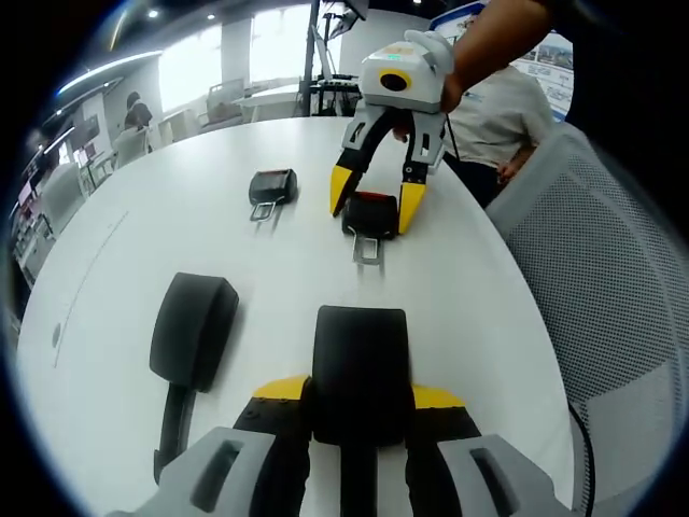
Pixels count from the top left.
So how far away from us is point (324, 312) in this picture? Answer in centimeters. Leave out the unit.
11.6

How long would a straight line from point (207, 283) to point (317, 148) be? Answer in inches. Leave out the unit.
12.9

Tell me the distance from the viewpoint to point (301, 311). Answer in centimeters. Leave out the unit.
15.4

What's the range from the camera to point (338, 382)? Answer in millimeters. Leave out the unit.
98

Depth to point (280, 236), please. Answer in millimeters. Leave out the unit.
201

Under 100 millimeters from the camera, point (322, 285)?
No

